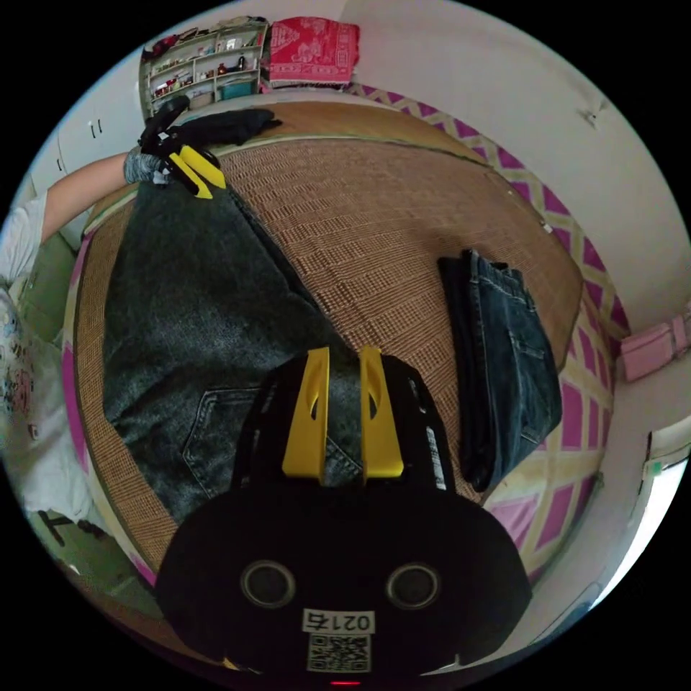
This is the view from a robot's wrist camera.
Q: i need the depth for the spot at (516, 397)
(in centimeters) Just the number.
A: 25.3
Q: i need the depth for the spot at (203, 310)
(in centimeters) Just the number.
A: 23.8
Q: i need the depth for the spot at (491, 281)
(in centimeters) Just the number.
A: 30.8
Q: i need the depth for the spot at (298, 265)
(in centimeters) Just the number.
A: 29.2
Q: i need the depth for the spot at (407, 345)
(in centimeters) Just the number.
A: 28.8
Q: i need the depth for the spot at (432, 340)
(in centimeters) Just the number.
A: 30.1
